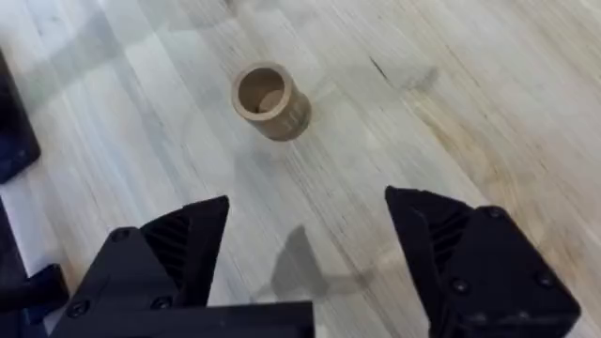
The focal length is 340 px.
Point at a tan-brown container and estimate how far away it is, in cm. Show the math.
Position in the image: (259, 99)
Edge pixels: (242, 72), (302, 132)
Apparent size = √((302 − 242)² + (132 − 72)²) = 85 px
Real size ≈ 8.2 cm
Distance from the camera = focal length × real size ÷ apparent size = 340 × 8.2 ÷ 85 = 32.8 cm
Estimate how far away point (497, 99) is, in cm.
31.9
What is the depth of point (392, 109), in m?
0.339
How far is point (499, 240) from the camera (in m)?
0.121
